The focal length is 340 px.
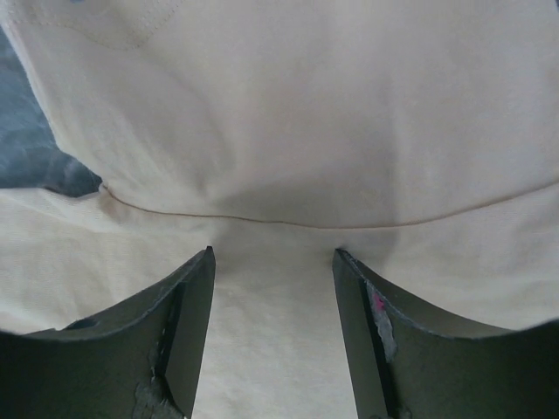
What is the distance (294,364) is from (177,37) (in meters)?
0.158

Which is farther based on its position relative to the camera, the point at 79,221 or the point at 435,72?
the point at 79,221

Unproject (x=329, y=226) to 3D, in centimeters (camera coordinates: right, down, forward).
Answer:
(2.3, 0.7, 15.2)

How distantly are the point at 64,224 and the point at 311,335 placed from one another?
0.430 feet

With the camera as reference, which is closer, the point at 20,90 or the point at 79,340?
the point at 79,340

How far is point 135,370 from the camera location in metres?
0.066

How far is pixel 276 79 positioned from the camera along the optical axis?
0.144m

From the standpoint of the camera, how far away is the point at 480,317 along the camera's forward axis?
0.155m

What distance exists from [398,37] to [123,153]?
12.6 cm

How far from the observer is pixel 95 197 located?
15.7cm

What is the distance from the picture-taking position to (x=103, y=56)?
0.149m

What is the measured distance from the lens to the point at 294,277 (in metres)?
0.158

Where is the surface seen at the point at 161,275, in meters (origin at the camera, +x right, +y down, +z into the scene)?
(-0.056, 0.031, 0.164)

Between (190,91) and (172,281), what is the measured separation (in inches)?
3.44

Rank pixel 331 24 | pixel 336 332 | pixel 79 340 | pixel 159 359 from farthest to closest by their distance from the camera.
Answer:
pixel 336 332 > pixel 331 24 > pixel 159 359 > pixel 79 340

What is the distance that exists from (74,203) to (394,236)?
0.148 m

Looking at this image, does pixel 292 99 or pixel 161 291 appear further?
pixel 292 99

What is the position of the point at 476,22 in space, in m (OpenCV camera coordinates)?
(0.078, -0.074, 0.133)

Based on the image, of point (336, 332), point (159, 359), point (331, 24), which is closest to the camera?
point (159, 359)

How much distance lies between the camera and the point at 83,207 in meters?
0.158

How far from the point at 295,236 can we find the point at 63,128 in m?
0.115

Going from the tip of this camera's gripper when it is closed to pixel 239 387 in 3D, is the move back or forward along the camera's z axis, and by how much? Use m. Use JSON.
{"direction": "forward", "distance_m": 0.020}

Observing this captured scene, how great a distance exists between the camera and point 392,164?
14.4cm

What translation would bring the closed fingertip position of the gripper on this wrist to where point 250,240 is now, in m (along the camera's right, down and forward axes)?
(-0.011, -0.007, 0.007)

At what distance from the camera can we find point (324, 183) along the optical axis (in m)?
0.148

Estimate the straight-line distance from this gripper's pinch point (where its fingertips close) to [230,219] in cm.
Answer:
2.6

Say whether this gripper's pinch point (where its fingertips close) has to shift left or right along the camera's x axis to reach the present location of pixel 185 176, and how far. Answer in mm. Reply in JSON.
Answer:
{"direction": "left", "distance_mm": 39}
